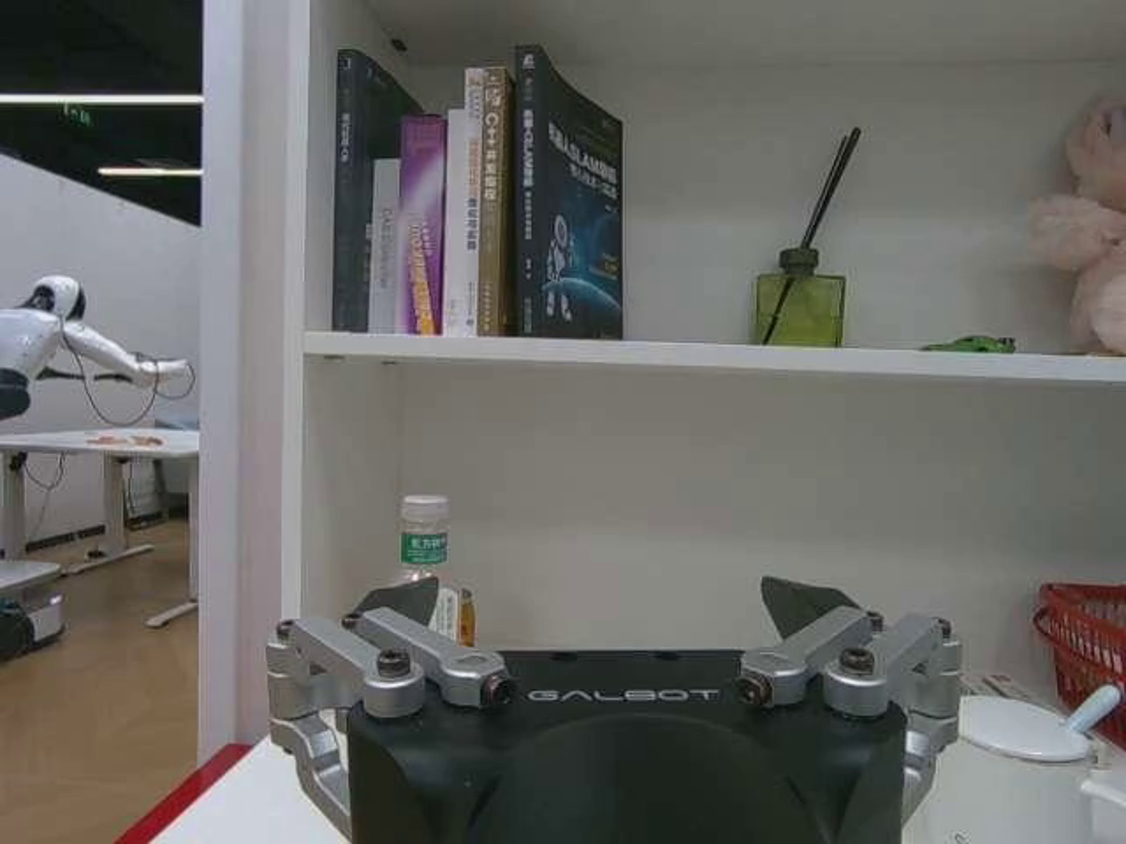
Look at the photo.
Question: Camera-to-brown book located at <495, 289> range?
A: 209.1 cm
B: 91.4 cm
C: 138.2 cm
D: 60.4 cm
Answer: D

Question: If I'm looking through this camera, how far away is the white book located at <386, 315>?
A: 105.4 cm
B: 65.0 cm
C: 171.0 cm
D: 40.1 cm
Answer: B

